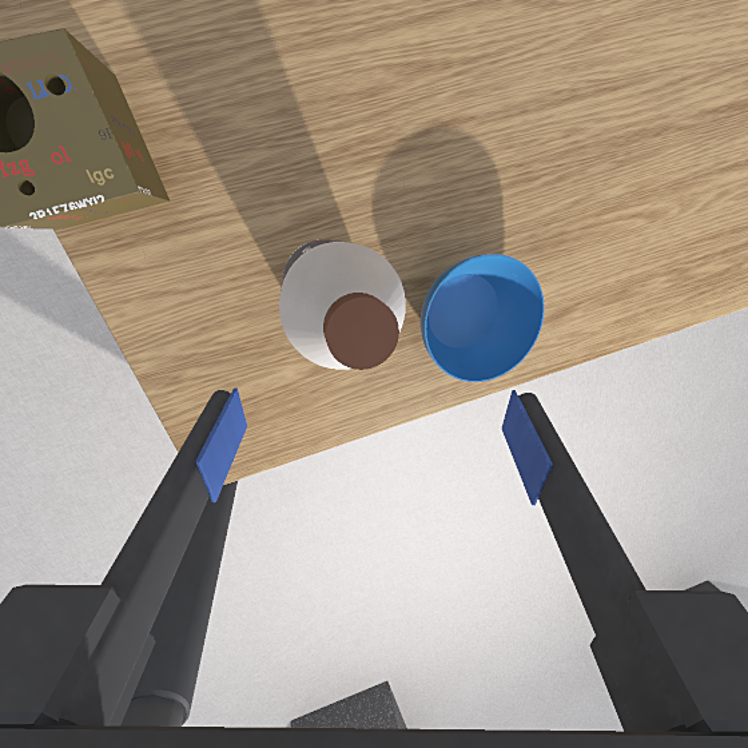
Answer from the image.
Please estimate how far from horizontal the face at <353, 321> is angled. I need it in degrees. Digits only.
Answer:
0
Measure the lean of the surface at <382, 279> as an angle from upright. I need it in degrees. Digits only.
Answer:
31
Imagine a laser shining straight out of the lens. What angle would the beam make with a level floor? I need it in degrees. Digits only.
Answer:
66
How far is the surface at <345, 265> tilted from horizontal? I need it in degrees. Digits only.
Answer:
59
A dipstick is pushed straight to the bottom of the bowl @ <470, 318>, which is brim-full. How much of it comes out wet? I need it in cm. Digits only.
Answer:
4
